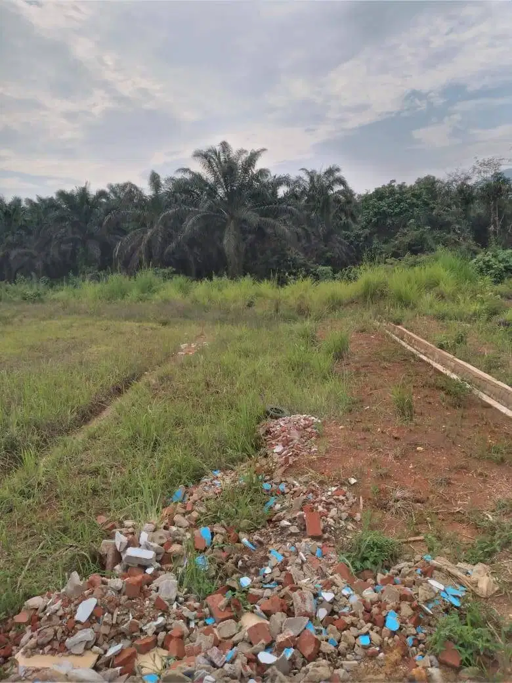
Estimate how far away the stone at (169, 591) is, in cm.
252.5
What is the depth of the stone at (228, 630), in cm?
226.0
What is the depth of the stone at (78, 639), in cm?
224.0
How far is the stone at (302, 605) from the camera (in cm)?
234.8
